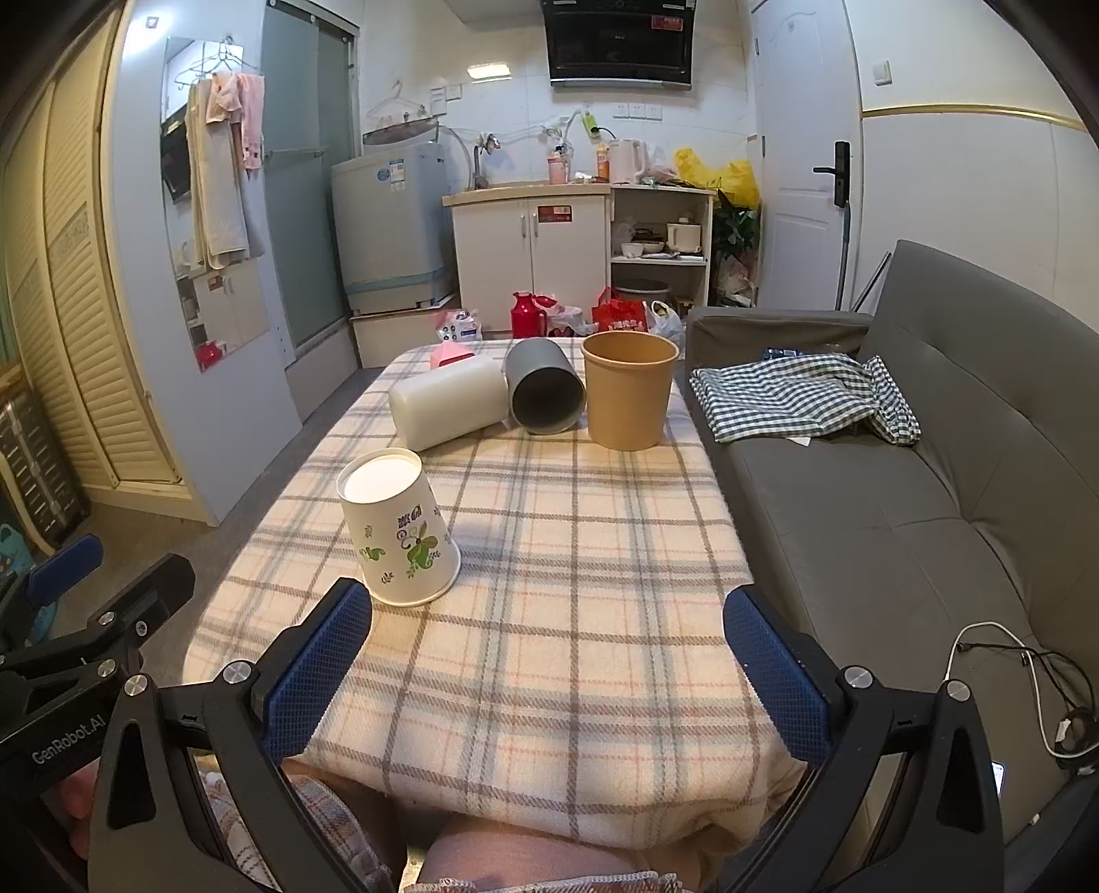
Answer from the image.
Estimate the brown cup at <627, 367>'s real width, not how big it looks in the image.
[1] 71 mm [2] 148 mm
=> [1]
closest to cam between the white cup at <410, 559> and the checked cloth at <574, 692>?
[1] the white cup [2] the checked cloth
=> [2]
